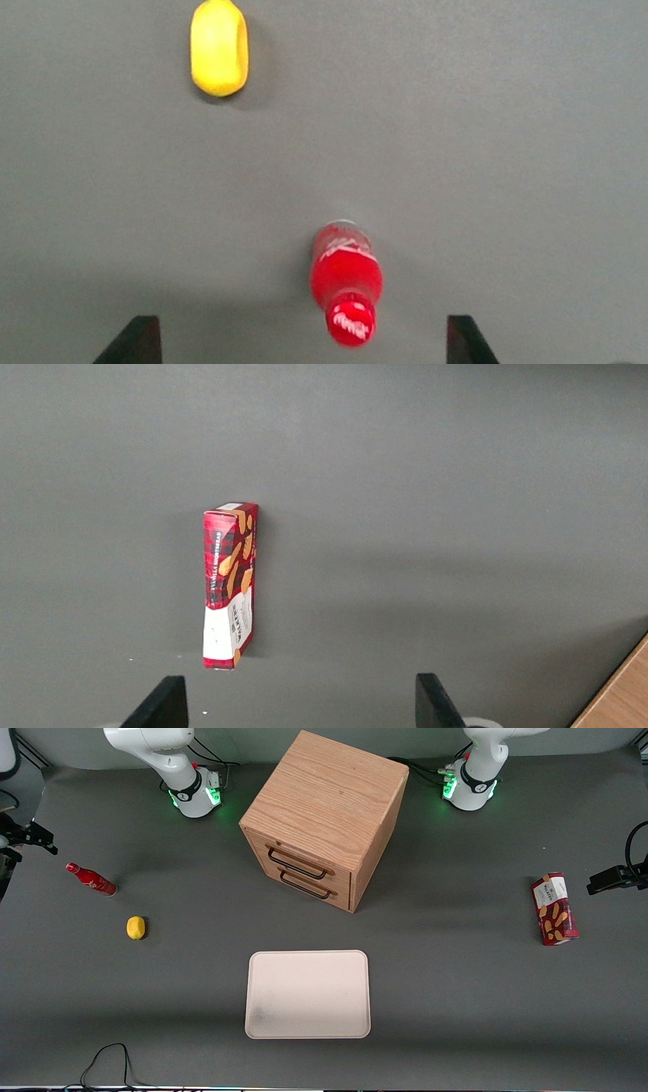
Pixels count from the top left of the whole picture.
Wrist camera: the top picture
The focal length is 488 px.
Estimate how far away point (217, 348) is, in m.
0.454
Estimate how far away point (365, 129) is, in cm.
44.8
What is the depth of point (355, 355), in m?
0.458
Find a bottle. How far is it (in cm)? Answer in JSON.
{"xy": [344, 290], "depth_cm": 28.5}
